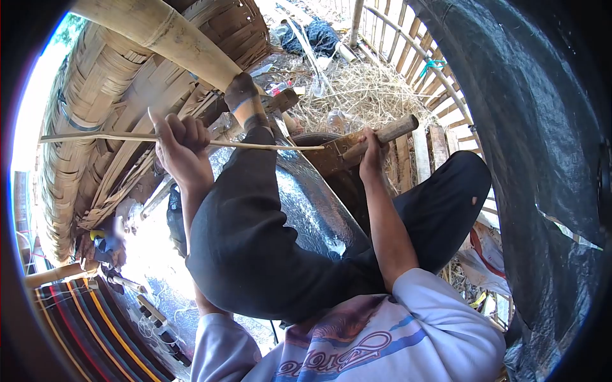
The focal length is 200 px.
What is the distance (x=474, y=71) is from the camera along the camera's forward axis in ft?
1.068

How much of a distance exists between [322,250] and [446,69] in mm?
994

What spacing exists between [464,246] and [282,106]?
3.342 feet

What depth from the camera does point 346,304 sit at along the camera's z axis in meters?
0.306

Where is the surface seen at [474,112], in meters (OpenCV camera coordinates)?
(0.563, -0.263, 0.473)

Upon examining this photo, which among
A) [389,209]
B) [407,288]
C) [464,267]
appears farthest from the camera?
[464,267]

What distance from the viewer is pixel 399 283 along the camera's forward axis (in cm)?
30.5

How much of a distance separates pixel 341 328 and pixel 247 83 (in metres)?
0.564

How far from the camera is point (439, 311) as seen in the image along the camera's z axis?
0.194 m

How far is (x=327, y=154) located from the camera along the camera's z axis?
2.291 feet

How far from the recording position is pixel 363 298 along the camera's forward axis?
32.3cm

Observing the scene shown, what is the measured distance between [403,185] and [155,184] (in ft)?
3.630

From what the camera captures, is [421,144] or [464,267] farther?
[464,267]

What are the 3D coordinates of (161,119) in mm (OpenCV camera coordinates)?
(-169, -77, 161)

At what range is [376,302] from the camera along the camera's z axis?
0.331 metres

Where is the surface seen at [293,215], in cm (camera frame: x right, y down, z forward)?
(-5.7, 8.0, 56.4)

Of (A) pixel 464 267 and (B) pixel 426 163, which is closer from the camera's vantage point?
(B) pixel 426 163

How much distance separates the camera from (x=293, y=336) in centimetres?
25.7

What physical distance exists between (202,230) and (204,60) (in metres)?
0.349

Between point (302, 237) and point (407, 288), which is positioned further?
point (302, 237)

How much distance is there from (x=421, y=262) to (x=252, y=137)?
0.450 m

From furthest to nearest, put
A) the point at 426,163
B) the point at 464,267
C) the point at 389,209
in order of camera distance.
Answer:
the point at 464,267 > the point at 426,163 > the point at 389,209

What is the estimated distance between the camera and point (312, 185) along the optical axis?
556 mm
